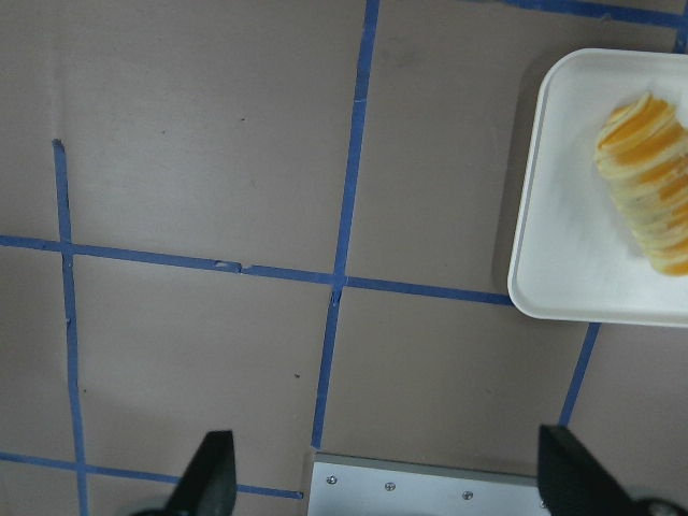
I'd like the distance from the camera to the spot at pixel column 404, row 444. 19.7 inches
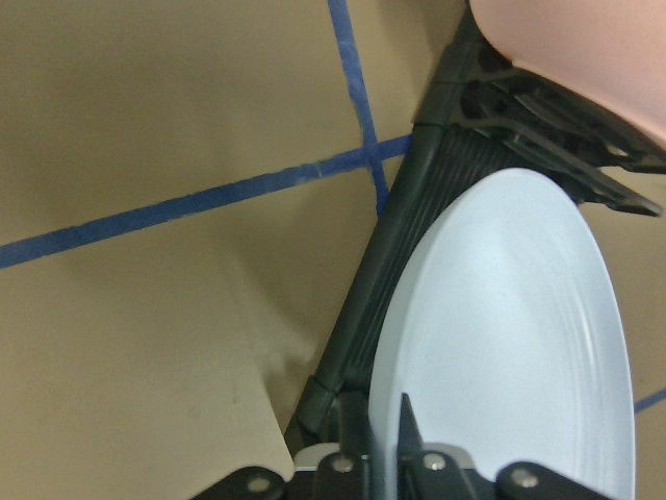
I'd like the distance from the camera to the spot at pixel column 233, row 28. 9.1 inches
